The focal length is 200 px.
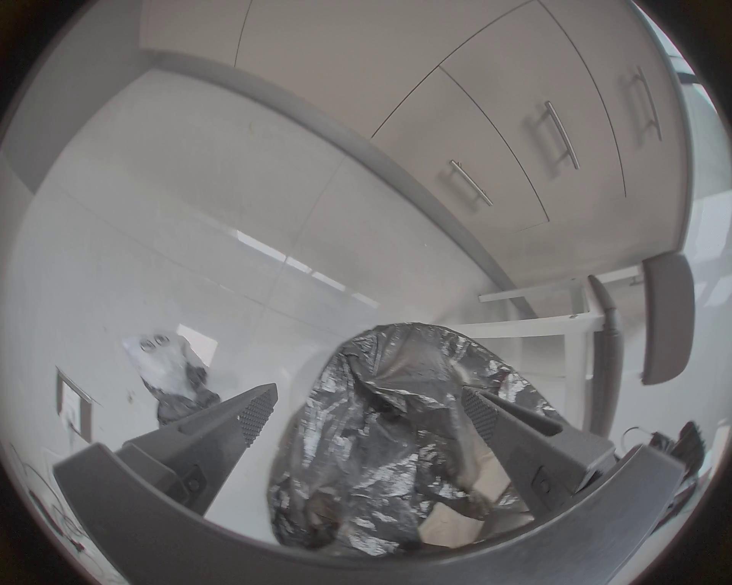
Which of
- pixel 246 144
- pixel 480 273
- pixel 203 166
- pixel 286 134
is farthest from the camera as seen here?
pixel 480 273

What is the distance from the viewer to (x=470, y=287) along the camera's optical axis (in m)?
0.704

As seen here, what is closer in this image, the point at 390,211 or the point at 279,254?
the point at 279,254

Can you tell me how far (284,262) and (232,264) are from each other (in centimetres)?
9.9

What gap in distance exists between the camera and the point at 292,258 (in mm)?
379

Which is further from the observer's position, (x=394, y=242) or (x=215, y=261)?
(x=394, y=242)

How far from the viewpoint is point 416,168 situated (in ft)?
1.357

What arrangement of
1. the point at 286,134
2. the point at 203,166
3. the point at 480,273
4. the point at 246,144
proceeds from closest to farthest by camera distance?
the point at 203,166 → the point at 246,144 → the point at 286,134 → the point at 480,273

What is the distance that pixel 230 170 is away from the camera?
322 millimetres

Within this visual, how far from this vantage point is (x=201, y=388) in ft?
0.716

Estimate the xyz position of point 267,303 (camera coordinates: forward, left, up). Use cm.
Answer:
(34.6, 18.4, -1.9)

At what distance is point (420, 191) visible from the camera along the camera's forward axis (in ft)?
1.713

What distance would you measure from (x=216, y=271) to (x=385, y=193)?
466 millimetres

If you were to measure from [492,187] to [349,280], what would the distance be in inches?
16.11

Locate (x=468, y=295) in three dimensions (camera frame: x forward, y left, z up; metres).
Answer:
(0.687, -0.383, -0.008)

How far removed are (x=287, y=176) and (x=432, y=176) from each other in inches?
13.33

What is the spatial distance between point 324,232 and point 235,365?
322mm

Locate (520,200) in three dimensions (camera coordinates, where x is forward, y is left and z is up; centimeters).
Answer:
(38.0, -37.9, 22.7)

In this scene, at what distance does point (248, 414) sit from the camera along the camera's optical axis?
6.0 cm

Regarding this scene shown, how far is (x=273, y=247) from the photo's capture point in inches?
14.24

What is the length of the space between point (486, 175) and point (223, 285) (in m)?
0.588

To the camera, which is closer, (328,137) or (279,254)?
(279,254)

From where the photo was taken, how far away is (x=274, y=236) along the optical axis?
0.364m
